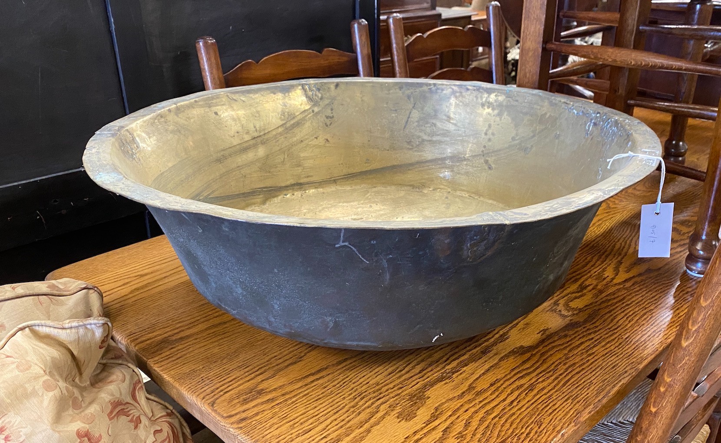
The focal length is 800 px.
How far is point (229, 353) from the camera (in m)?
0.952
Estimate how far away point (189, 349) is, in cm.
96.1
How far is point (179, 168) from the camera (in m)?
1.108
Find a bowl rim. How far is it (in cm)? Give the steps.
Pixel: (511, 216)
Endpoints: (87, 168), (654, 168)
Size in pixels = 654 - 87 = 567 px
True size ≈ 57.5 cm
Depth = focal length × true size / size in pixels = 800 × 57.5 / 567 = 81.1 cm
